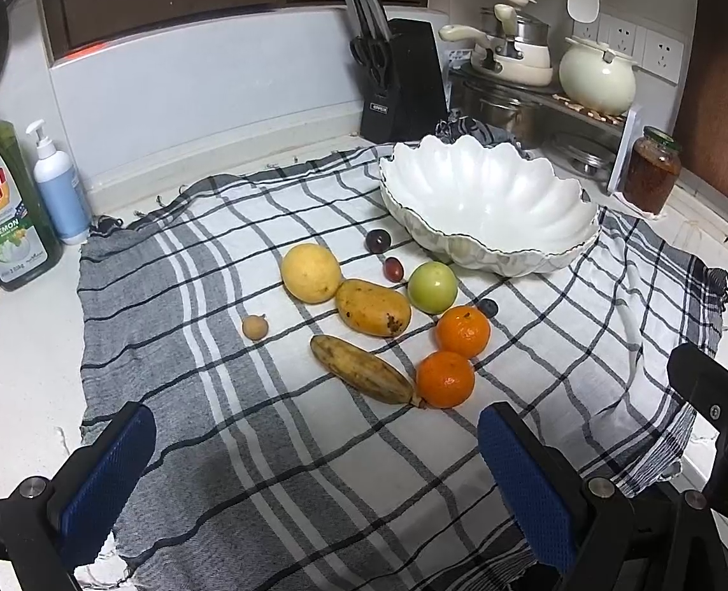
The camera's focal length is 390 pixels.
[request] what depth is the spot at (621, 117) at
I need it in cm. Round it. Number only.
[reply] 58
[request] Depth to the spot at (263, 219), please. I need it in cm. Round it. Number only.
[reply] 49
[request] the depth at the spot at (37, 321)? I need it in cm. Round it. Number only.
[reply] 34
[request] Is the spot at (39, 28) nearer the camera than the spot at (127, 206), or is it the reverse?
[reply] spot at (39, 28)
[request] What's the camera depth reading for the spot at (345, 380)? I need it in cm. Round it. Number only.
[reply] 31
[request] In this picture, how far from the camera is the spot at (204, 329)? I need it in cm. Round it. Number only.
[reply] 35
